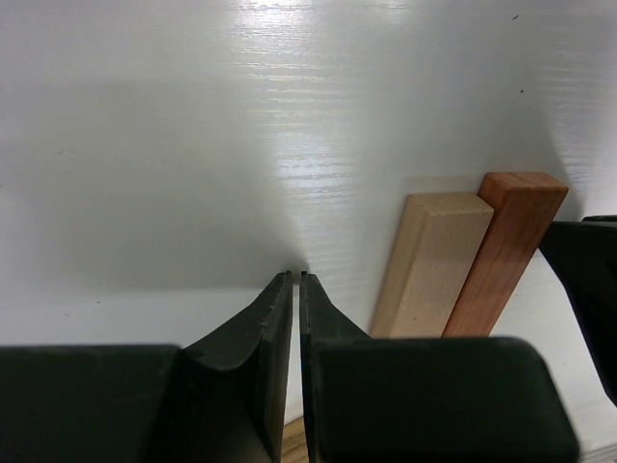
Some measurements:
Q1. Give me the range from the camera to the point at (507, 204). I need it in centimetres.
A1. Maybe 13.9 centimetres.

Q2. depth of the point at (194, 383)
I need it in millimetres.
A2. 38 millimetres, roughly.

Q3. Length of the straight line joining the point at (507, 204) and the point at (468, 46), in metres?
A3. About 0.058 metres, straight-line.

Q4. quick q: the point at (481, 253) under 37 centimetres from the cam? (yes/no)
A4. yes

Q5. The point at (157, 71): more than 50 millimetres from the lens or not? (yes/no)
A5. yes

